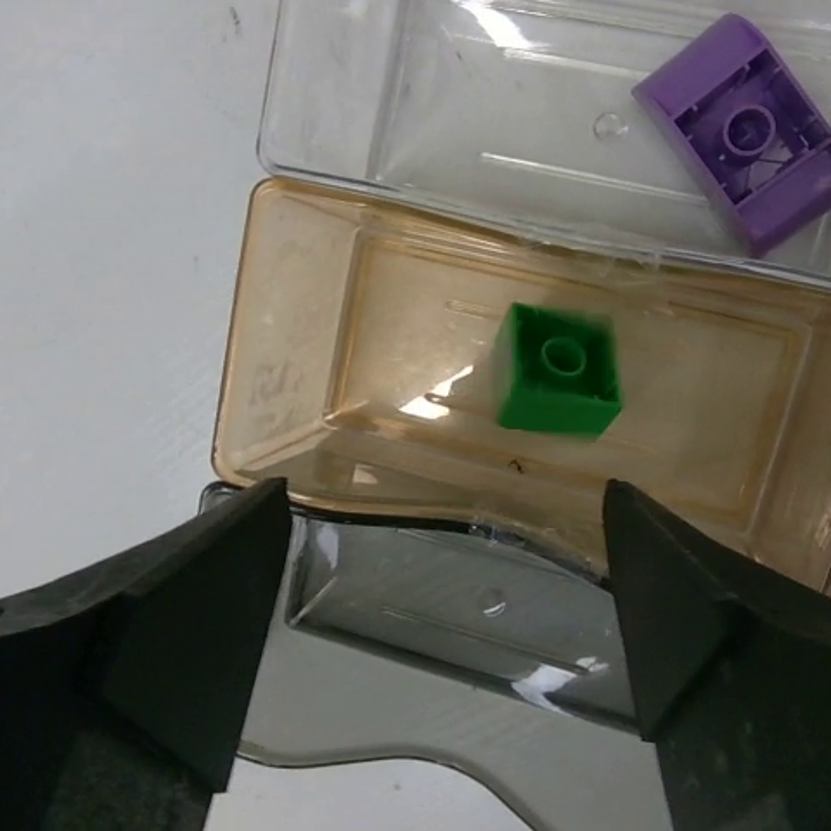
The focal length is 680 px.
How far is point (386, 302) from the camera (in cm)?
23.2
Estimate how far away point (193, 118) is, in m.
0.24
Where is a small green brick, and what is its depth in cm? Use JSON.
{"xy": [556, 385], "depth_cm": 19.3}
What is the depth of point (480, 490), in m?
0.23
